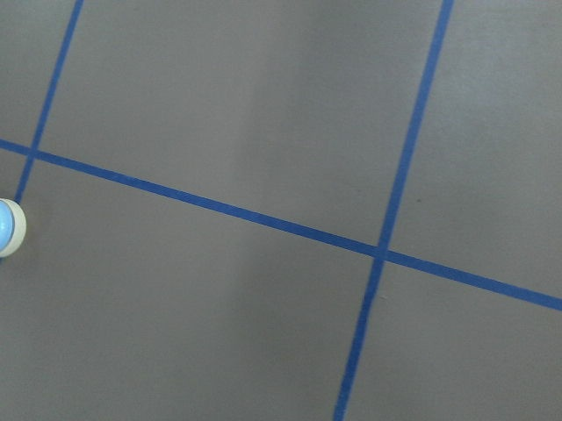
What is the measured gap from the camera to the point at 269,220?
1.306 ft

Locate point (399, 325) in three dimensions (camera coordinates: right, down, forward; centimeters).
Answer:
(10.7, 10.5, 36.4)

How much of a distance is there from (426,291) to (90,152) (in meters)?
0.374

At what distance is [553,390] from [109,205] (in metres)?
0.449

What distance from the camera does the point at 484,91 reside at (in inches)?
14.77

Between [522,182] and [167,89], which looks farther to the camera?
[167,89]

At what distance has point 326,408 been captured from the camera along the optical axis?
367 millimetres

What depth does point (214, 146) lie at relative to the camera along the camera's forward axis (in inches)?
16.47

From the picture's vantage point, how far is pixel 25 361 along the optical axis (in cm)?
42.7

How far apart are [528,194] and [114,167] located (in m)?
0.407

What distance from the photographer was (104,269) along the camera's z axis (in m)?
0.424

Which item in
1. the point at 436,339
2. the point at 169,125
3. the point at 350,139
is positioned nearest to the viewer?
the point at 436,339

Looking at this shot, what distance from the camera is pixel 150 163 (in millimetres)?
429

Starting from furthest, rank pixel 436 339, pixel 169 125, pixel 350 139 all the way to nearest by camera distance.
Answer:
pixel 169 125, pixel 350 139, pixel 436 339

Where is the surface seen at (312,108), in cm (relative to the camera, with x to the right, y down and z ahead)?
(3.1, -10.0, 40.4)

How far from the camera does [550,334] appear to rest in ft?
1.121

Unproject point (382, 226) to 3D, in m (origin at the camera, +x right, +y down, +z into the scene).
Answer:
(0.094, 0.017, 0.377)

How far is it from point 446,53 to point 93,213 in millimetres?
392

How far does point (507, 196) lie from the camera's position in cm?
36.1

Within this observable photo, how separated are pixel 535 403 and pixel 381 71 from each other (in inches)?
12.75

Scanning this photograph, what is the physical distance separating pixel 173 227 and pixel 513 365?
336mm

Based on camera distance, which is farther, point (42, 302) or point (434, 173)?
point (42, 302)
